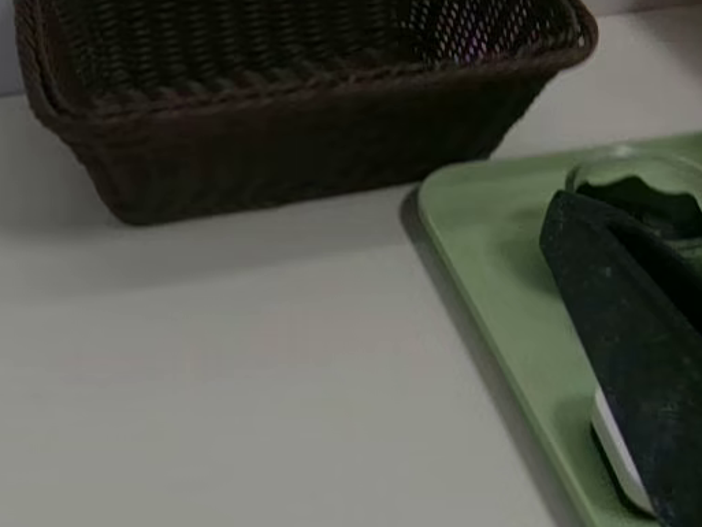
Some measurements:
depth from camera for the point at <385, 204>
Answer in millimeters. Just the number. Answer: 490
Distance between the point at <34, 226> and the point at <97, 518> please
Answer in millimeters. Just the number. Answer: 181
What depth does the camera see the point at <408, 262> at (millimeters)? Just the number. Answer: 460
